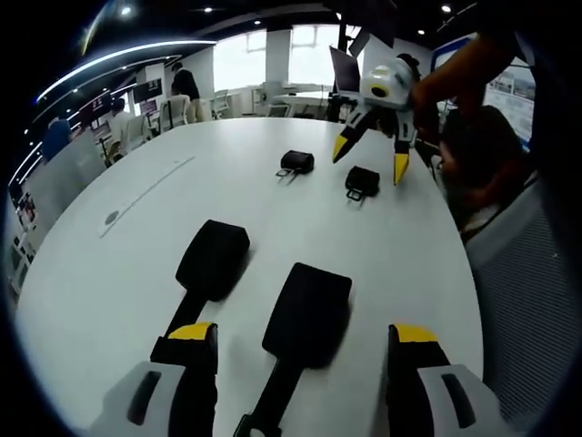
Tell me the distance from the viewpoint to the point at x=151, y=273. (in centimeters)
I'd say 16.7cm.
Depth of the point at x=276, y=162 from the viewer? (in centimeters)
Depth: 34.9cm.
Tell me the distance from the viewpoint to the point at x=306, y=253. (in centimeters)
It's about 19.6cm away.
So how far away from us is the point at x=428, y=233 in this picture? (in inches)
The point at x=428, y=233 sits about 8.7in away.
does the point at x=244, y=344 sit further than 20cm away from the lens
No.
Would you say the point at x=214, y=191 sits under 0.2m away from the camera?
No.
